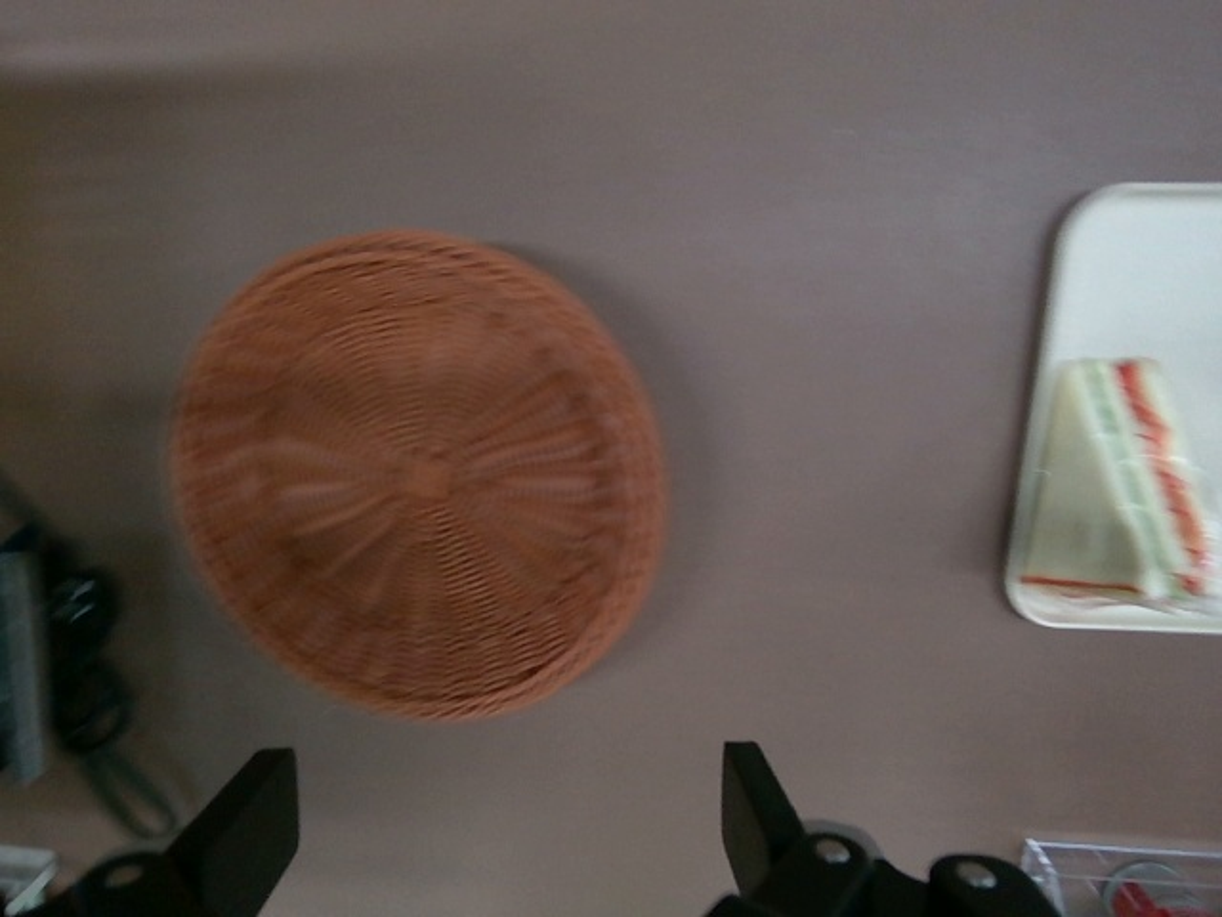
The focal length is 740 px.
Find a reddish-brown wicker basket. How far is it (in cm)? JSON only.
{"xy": [417, 453], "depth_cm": 46.6}
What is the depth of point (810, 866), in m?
0.103
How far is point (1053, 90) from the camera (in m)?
0.402
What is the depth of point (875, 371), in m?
0.448
